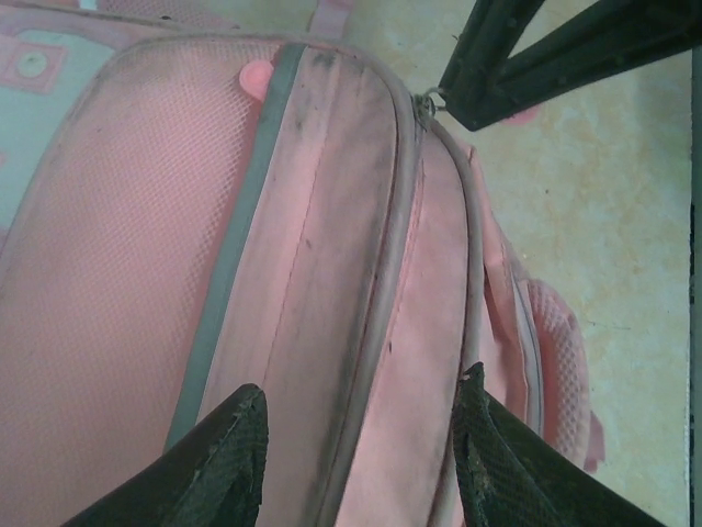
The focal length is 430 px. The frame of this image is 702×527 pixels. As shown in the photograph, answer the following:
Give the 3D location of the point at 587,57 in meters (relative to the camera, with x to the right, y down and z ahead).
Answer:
(0.061, -0.053, 0.109)

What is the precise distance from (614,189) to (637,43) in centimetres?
24.2

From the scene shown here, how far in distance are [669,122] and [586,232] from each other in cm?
13.4

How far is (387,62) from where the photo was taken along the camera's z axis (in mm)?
326

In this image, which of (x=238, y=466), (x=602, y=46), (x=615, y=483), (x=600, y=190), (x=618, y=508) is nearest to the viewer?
(x=618, y=508)

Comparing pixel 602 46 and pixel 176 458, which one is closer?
pixel 176 458

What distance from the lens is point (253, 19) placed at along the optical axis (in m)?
0.329

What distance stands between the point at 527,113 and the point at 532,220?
0.090 metres

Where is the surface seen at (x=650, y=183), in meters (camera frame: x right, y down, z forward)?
(0.226, -0.059, 0.317)

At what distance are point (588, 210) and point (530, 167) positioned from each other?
0.051 metres

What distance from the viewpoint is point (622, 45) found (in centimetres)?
10.5

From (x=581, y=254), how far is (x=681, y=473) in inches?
5.60

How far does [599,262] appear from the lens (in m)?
0.291

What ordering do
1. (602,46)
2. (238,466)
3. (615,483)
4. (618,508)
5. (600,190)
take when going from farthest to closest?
1. (600,190)
2. (615,483)
3. (602,46)
4. (238,466)
5. (618,508)

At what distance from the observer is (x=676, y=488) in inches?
9.88

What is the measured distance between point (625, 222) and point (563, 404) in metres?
0.210

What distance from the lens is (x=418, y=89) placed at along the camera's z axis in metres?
0.320

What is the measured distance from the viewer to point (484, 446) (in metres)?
0.074

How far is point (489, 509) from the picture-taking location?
73mm

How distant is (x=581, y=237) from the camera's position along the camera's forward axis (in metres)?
0.296

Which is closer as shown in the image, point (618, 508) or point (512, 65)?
point (618, 508)

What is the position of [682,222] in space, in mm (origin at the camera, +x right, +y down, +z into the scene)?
(243, -30, 309)

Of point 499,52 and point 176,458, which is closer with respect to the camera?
point 176,458
